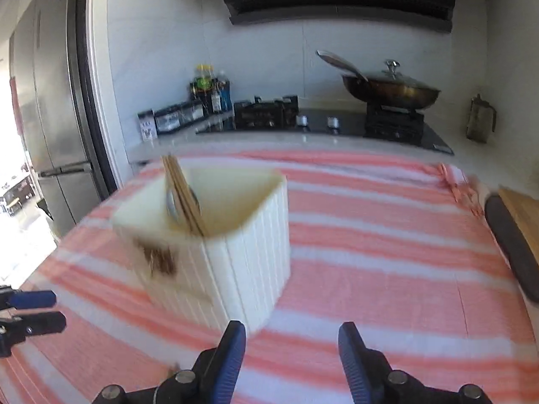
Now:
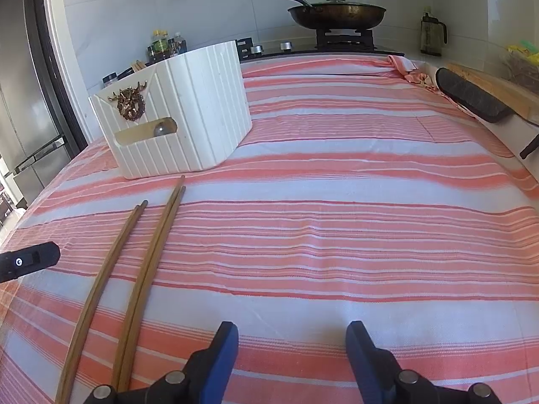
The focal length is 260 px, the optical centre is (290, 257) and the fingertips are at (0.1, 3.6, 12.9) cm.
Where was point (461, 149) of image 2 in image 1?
[489, 346]
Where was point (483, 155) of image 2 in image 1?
[506, 355]
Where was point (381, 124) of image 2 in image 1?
[422, 300]
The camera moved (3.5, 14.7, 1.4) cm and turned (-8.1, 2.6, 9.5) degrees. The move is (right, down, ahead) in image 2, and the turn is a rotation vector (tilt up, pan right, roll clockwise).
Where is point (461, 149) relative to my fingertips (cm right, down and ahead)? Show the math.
Match in image 1: (489, 346)
Lens distortion: too large to triangulate
Depth ≈ 21.6 cm
Right of the camera ≈ 18.3 cm
Down from the camera ≈ -11.6 cm
From the fingertips = (right, down, depth) − fingertips = (18.3, -11.6, 21.6) − (0.1, 3.6, 12.9) = (18.2, -15.2, 8.7) cm
Would the fingertips close on that exact spot? no
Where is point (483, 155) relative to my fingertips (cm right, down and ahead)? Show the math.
Match in image 1: (506, 355)
Lens distortion: too large to triangulate
Depth ≈ 20.2 cm
Right of the camera ≈ 20.3 cm
Down from the camera ≈ -10.8 cm
From the fingertips = (right, down, depth) − fingertips = (20.3, -10.8, 20.2) − (0.1, 3.6, 12.9) = (20.2, -14.4, 7.3) cm
Would the fingertips close on that exact spot? no
